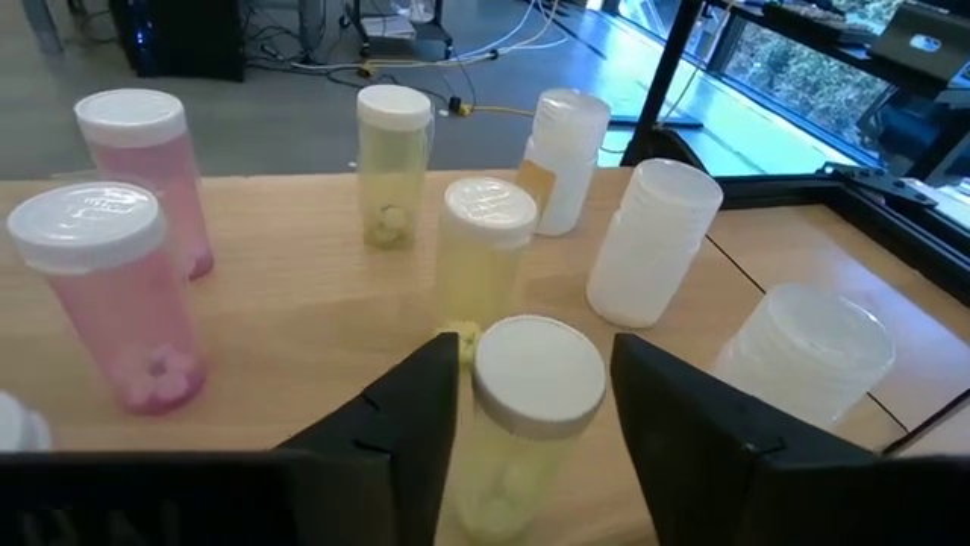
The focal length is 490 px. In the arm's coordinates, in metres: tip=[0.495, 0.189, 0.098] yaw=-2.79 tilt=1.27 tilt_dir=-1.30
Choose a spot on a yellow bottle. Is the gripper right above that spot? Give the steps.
Yellow bottle: at (522, 410)
Spot straight below the gripper: (534, 363)
Offset right in the picture ≈ -0.006 m
Offset up in the picture ≈ -0.020 m
Picture right, in the arm's axes = (cos(yaw), sin(yaw)) = (cos(-2.79), sin(-2.79)) = (-0.939, -0.344)
Picture up, in the arm's axes = (-sin(yaw), cos(yaw)) = (0.344, -0.939)
Move = offset right × picture right + offset up × picture up = -0.006 × (-0.939, -0.344) + (-0.020) × (0.344, -0.939) = (-0.001, 0.021) m
Target = tip + move = (0.495, 0.189) + (-0.001, 0.021) = (0.494, 0.210) m
Length of the move = √((-0.001)² + 0.021²) = 0.021 m
Lined up (within 0.02 m)? 0.021 ≥ 0.02, so no
